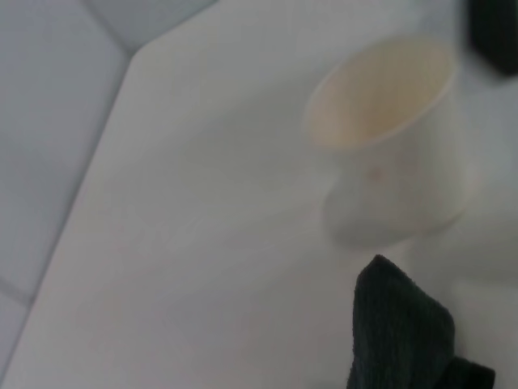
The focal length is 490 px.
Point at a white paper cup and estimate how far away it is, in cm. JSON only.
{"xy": [388, 137], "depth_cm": 21.1}
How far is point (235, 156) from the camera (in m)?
0.41
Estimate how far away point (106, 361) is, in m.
0.34
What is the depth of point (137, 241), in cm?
40.6
